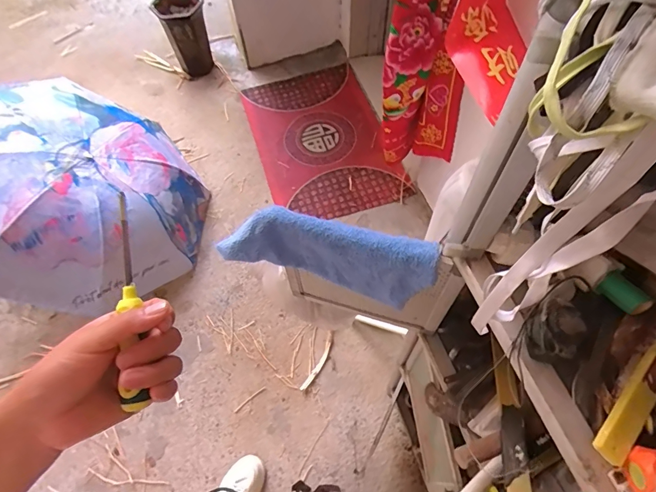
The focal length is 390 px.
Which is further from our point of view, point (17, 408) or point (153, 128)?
point (153, 128)

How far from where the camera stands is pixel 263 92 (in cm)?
188.3

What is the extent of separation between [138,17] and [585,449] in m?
2.403

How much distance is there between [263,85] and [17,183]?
1145mm

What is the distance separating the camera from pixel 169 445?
1210 millimetres

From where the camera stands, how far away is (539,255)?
11.45 inches

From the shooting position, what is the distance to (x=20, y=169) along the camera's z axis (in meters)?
1.080

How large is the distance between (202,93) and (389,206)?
3.429ft

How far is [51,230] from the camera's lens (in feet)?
3.670

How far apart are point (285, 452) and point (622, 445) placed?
1062 millimetres

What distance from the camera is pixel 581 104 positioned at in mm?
178

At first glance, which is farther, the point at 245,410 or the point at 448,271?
the point at 245,410

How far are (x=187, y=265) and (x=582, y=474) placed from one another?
1301 mm

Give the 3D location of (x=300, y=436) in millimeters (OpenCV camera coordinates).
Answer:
(-85, 600, 1223)

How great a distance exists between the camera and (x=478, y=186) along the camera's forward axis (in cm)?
36.8

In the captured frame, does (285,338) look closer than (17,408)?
No

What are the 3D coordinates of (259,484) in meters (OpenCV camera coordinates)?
(-0.202, 0.700, 1.140)

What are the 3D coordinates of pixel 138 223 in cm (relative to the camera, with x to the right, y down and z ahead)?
(-61.9, -7.3, 129.2)

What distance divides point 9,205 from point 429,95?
122.9cm

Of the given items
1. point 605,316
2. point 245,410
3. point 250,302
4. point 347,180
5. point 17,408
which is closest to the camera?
point 17,408

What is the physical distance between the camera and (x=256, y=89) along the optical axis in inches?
74.28

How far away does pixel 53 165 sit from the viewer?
3.719 feet

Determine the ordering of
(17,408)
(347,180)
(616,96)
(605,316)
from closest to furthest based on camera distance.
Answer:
1. (616,96)
2. (17,408)
3. (605,316)
4. (347,180)
